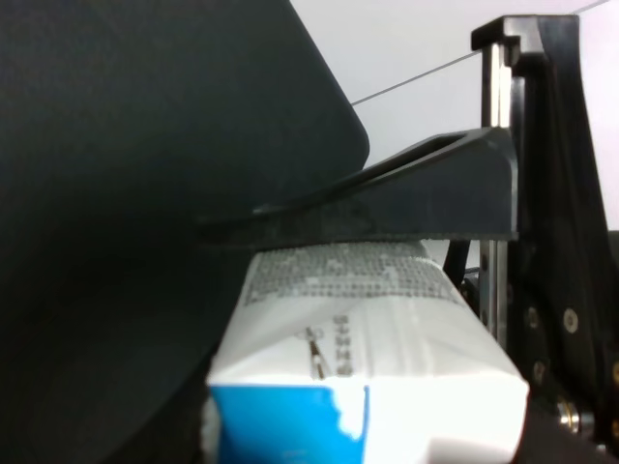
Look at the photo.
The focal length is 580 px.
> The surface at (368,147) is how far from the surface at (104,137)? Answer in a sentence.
The distance is about 33.5 centimetres.
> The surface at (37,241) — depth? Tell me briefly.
Roughly 34.5 centimetres from the viewpoint.
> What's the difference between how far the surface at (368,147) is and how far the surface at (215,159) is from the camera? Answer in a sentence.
The surface at (368,147) is farther by 19.3 centimetres.
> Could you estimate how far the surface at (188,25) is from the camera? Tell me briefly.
Roughly 47.5 centimetres from the viewpoint.
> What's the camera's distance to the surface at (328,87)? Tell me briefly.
Approximately 61.0 centimetres.
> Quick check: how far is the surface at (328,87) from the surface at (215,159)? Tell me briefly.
Roughly 19.4 centimetres in a straight line.
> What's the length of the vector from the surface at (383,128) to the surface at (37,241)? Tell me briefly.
About 43.3 centimetres apart.
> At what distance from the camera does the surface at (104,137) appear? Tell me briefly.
About 39.5 centimetres.
